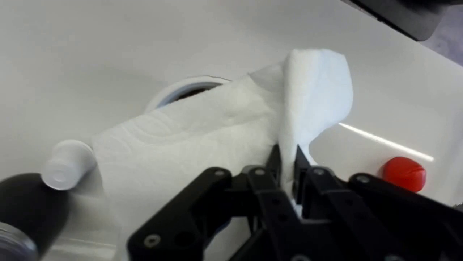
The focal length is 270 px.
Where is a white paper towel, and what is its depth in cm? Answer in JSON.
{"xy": [219, 129], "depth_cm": 17.3}
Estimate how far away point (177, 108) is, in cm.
17.1
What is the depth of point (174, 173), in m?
0.168
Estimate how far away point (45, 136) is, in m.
0.329
